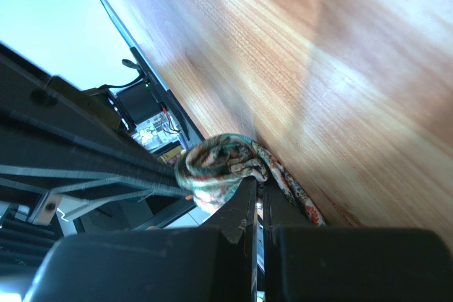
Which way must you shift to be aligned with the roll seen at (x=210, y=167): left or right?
Left, as far as I can tell.
